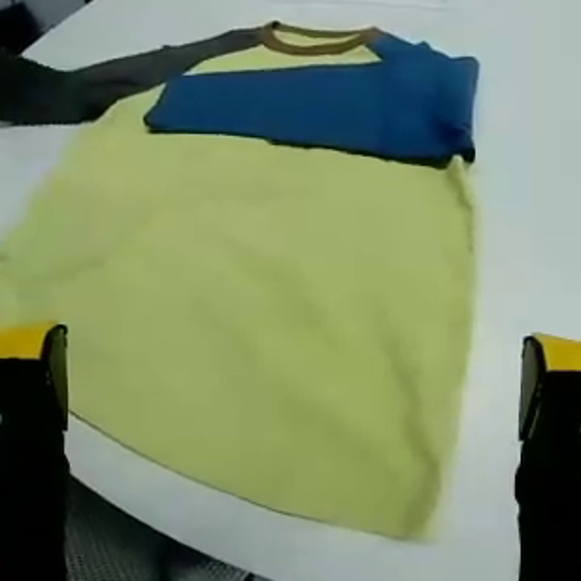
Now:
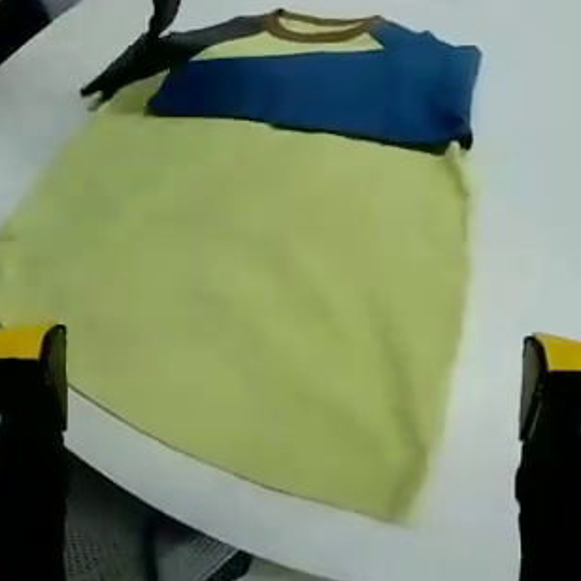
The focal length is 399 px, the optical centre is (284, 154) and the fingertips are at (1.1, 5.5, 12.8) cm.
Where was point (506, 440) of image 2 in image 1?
[507, 442]
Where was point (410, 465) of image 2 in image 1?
[423, 480]
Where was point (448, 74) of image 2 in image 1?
[446, 86]
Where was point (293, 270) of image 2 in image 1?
[295, 288]
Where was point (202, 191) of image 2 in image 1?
[201, 209]
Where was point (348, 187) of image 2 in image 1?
[349, 203]
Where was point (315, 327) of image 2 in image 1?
[318, 343]
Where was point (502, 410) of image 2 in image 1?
[504, 414]
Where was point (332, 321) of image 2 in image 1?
[335, 337]
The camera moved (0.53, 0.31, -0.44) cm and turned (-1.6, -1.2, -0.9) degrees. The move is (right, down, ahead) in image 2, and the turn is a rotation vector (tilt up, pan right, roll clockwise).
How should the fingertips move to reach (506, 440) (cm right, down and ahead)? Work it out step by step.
In image 1: (507, 442)
Lens distortion: too large to triangulate
Depth ≈ 13.6 cm
Right of the camera ≈ 11.0 cm
Down from the camera ≈ 14.2 cm
From the fingertips = (right, down, depth) − fingertips = (11.0, 14.2, 13.6) − (1.1, 5.5, 12.8) = (9.9, 8.7, 0.8) cm
If I closed now, would that point be between the fingertips? no
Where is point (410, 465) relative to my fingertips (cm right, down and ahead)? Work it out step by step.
In image 1: (423, 480)
Lens distortion: too large to triangulate
Depth ≈ 13.9 cm
Right of the camera ≈ 6.0 cm
Down from the camera ≈ 14.7 cm
From the fingertips = (right, down, depth) − fingertips = (6.0, 14.7, 13.9) − (1.1, 5.5, 12.8) = (4.9, 9.2, 1.1) cm
If I closed now, would that point be between the fingertips? no
